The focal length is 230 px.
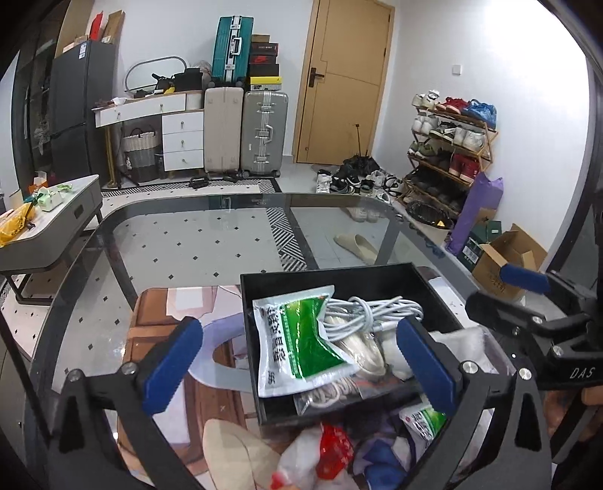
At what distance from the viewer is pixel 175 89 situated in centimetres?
126.4

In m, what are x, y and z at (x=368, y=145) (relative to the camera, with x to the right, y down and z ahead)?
(0.781, -1.214, 2.408)

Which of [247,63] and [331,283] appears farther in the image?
[247,63]

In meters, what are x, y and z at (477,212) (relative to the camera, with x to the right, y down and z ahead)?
(1.064, -0.232, 1.080)

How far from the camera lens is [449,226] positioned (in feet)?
2.92

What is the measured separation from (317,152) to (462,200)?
1.58 metres

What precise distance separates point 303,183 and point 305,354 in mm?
1824

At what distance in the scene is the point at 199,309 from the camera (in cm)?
23.2

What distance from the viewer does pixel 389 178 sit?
1.95 meters

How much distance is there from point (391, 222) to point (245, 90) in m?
1.65

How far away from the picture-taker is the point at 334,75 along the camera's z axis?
1.83 meters

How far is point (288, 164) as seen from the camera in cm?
227.0

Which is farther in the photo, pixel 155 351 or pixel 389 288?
pixel 389 288

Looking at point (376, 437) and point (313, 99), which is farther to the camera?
point (313, 99)

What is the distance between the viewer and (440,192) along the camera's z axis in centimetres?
141.5

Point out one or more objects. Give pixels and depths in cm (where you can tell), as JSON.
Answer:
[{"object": "black box", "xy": [430, 293], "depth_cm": 19.5}, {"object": "glass bench", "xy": [189, 241]}, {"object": "green-and-white pouch", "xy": [302, 339], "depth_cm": 15.7}, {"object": "coiled white cable", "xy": [373, 307]}]

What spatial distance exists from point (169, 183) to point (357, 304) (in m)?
1.91

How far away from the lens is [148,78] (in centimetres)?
127.7
